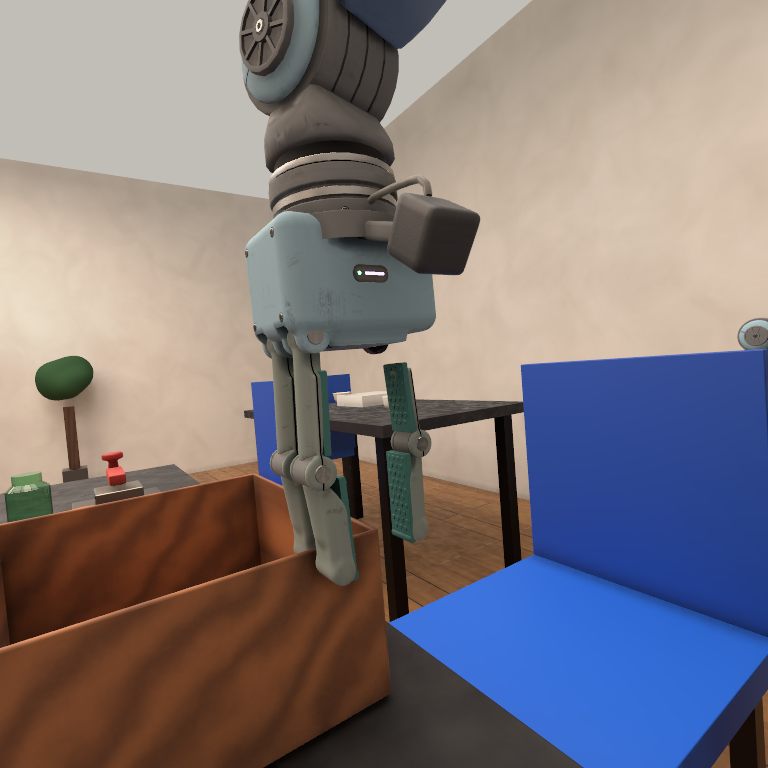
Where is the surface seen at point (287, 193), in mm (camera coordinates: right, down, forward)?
(-44, -86, 203)

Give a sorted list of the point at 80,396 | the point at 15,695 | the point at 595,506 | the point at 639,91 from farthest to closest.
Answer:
the point at 80,396
the point at 639,91
the point at 595,506
the point at 15,695

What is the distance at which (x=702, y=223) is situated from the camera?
2.01 meters

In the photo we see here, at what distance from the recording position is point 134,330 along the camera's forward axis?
4.41 m

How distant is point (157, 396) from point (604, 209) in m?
4.19

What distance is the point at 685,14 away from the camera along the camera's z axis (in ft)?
6.54

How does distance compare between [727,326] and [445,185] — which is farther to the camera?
[445,185]

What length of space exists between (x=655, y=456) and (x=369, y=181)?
31.59 inches

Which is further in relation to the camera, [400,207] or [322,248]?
[322,248]

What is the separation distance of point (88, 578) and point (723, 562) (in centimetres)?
87.4

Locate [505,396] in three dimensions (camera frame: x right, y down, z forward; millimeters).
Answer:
(818, 84, 3019)

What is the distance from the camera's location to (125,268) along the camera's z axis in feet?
14.36

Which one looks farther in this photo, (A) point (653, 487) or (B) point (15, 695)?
(A) point (653, 487)

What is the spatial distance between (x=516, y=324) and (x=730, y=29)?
5.283ft

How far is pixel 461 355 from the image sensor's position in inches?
131.06

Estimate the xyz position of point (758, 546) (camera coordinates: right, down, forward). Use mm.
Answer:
(572, 248, 685)

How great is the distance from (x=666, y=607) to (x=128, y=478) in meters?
1.02

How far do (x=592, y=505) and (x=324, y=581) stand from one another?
834mm

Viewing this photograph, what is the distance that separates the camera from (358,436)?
15.323ft

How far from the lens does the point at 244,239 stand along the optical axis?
503.9cm

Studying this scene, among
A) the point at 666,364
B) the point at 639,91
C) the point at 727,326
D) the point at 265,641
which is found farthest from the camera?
the point at 639,91

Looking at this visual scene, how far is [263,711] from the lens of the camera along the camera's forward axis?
0.20m

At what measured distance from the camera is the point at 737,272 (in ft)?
6.30
